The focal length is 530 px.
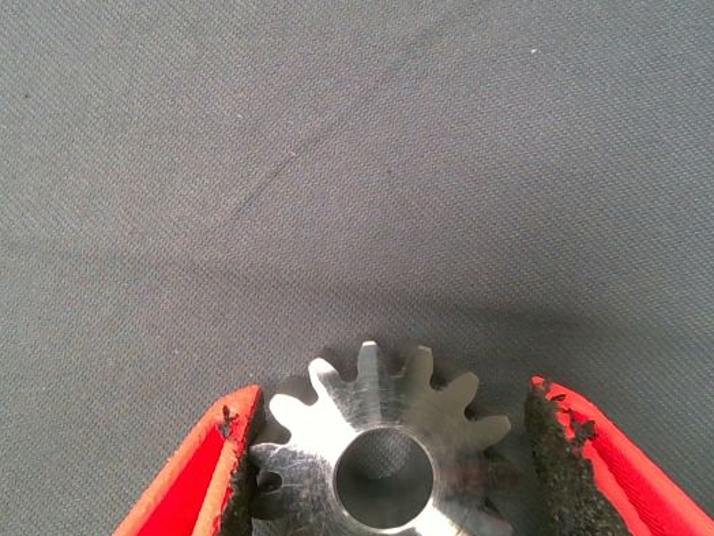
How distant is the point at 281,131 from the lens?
0.108 meters

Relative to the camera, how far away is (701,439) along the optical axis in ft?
0.345

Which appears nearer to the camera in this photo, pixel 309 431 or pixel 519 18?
pixel 309 431

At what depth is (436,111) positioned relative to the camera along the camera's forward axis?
109 millimetres

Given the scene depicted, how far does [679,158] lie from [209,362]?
0.106 m

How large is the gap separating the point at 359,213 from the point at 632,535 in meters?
0.070

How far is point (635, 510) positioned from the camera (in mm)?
66

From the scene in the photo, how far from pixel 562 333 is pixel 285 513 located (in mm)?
64

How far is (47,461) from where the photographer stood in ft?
0.337

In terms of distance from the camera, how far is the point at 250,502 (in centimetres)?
7.8

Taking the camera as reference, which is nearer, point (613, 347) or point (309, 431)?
point (309, 431)

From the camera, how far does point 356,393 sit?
8.4cm

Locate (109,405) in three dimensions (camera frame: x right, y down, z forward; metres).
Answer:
(-0.049, 0.027, 0.103)

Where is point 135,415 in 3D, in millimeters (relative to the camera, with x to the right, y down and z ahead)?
(-44, 29, 103)

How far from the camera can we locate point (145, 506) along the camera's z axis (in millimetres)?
64

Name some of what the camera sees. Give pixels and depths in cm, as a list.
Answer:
- smaller gear [444,415]: 8.3 cm

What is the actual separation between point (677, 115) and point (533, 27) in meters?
0.036
